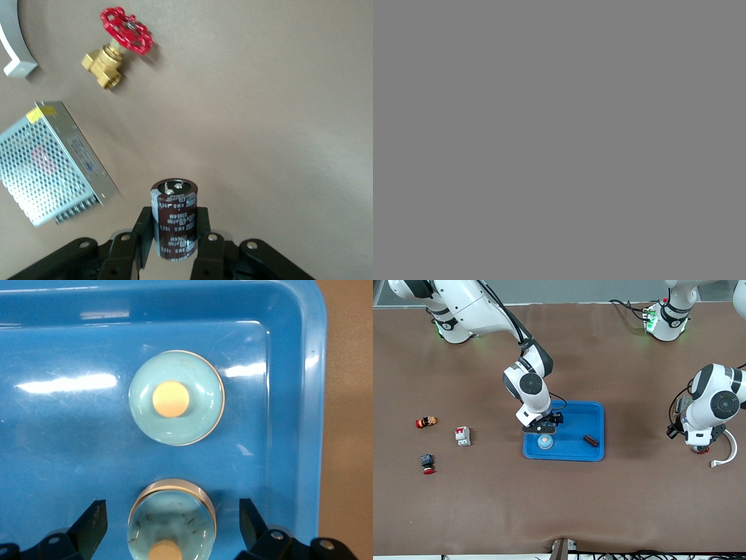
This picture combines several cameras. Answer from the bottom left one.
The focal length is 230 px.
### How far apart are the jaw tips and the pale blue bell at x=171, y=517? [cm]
2.5 cm

